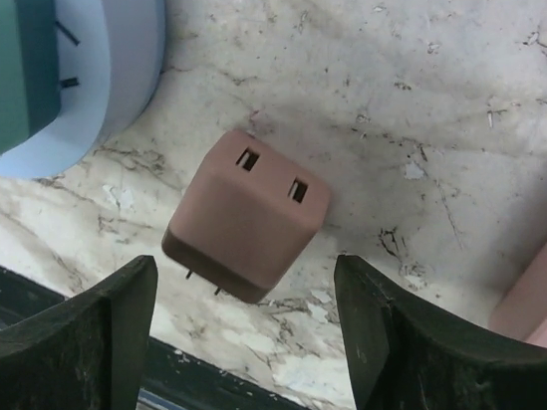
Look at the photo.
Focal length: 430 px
**Question:** distance camera the spot at pixel (362,125)
Answer in millimeters.
**Answer:** 129 millimetres

**Question:** Distance between the spot at pixel (279,394) and the spot at pixel (473,229) please
Answer in millimeters.
**Answer:** 141 millimetres

**Question:** In this picture, how far from the camera is the spot at pixel (483,358)? Answer in millimeters.
**Answer:** 57 millimetres

**Question:** From where this photo was taken, how far away is the spot at pixel (279,394)? Answer in millimeters.
**Answer:** 226 millimetres

**Question:** Check which of the spot at pixel (212,173) and the spot at pixel (386,231) is farther from the camera.
**Answer:** the spot at pixel (386,231)

